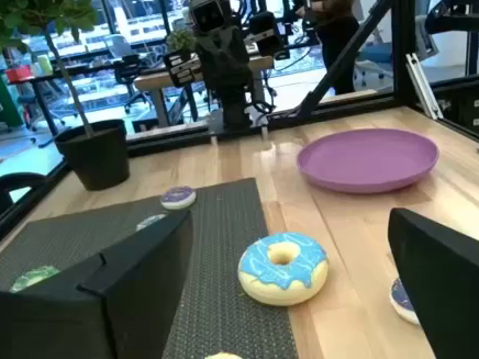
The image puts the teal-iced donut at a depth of 31 cm.
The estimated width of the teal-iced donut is 8 cm.
